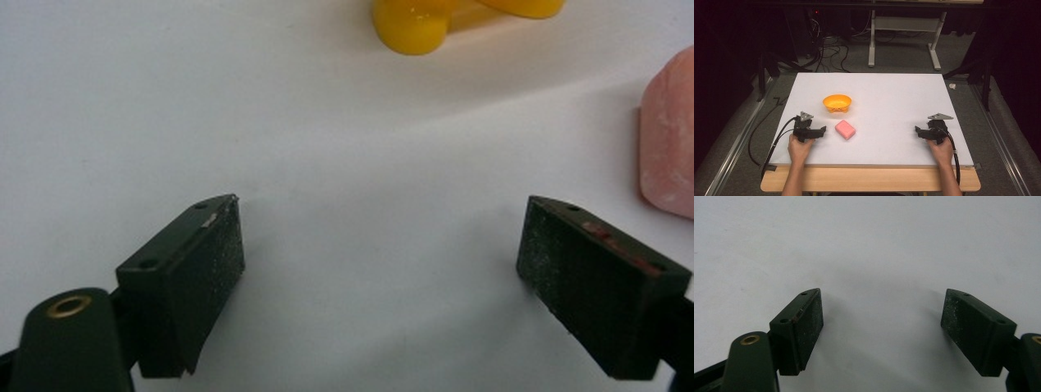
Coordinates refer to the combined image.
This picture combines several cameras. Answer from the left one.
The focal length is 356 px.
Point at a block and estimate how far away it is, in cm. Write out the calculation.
Position in the image: (670, 139)
Edge pixels: (666, 66), (666, 211)
Span in the image = 211 - 66 = 145 px
Real span ≈ 4.2 cm
Distance = focal length × real span / span in the image = 356 × 4.2 / 145 = 10.3 cm
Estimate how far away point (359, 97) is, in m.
0.131
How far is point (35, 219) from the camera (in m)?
0.094
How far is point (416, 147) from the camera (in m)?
0.120
